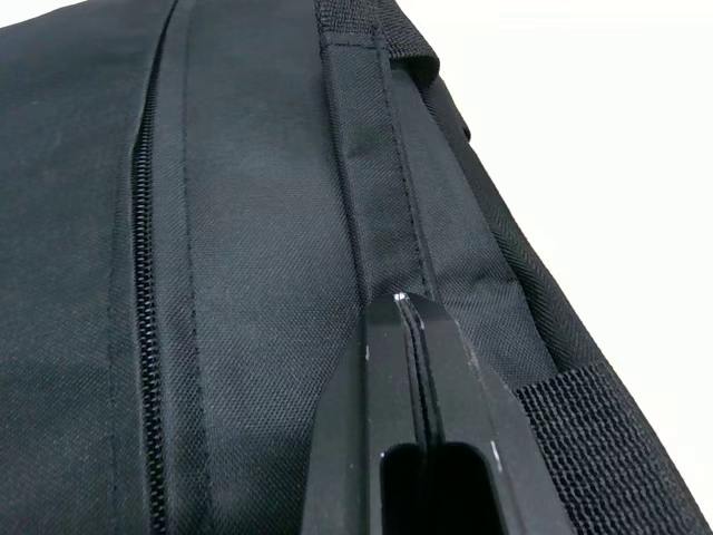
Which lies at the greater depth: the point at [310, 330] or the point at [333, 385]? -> the point at [310, 330]
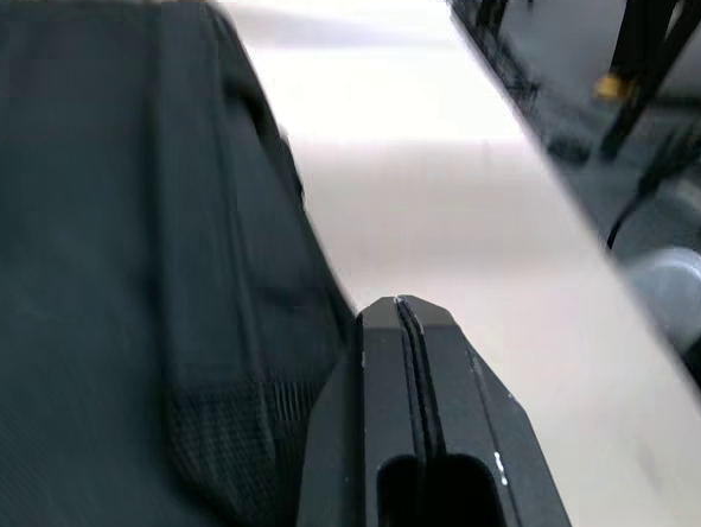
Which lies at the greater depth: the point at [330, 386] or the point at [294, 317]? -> the point at [294, 317]
